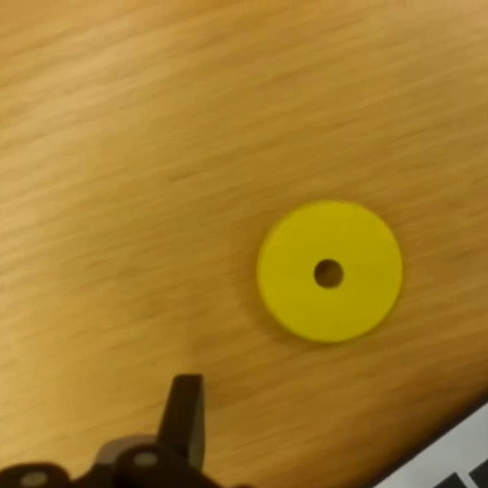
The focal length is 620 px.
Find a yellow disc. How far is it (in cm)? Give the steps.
Location: (330, 266)
Edges: (257, 271), (401, 271)
Size in pixels = 401 - 257 = 144 px
Actual size ≈ 3.6 cm
Distance = focal length · actual size / size in pixels = 620 · 3.6 / 144 = 15.5 cm
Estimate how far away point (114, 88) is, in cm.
16.2
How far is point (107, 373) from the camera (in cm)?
17.1
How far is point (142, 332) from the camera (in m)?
0.170
